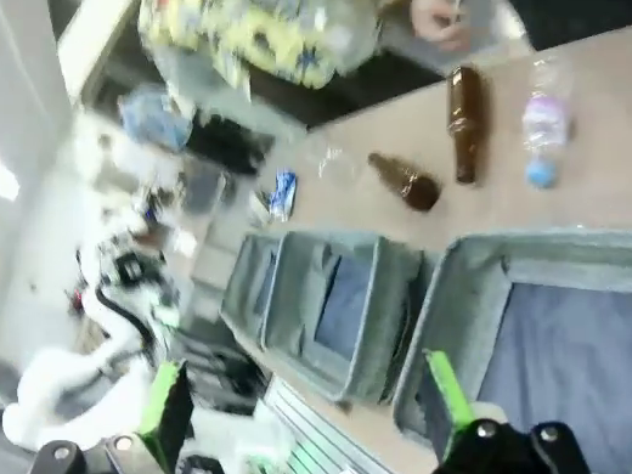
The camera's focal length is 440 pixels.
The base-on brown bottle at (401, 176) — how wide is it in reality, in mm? The span of the base-on brown bottle at (401, 176) from edge to edge is 50 mm.
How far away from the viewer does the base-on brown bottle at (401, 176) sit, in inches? Looking through the camera, the base-on brown bottle at (401, 176) is about 25.2 in away.
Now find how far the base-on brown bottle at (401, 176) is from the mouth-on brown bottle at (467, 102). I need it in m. In the real scene, the mouth-on brown bottle at (467, 102) and the base-on brown bottle at (401, 176) are separated by 0.149 m, point to point.
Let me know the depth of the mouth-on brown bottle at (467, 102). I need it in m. The mouth-on brown bottle at (467, 102) is at a depth of 0.563 m.
